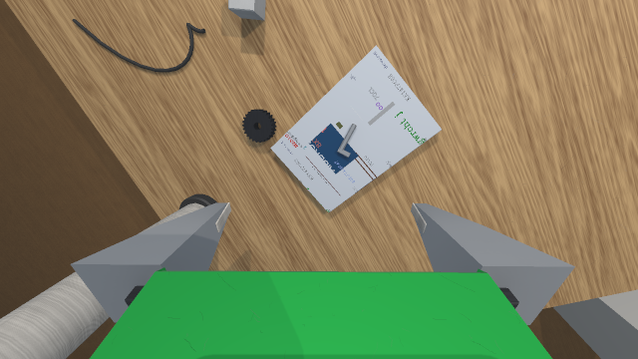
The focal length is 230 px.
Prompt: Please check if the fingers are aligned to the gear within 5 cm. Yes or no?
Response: no

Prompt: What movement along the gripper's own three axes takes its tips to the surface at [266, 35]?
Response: 8.5 cm to the left; 9.9 cm up; 31.4 cm forward

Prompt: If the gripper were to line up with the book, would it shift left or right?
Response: right

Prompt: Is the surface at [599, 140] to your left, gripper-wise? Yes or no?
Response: no

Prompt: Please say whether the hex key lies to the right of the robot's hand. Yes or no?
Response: yes

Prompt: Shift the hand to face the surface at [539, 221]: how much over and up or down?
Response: 34.9 cm to the right; 16.0 cm down

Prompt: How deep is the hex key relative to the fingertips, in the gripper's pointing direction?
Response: 24.0 cm

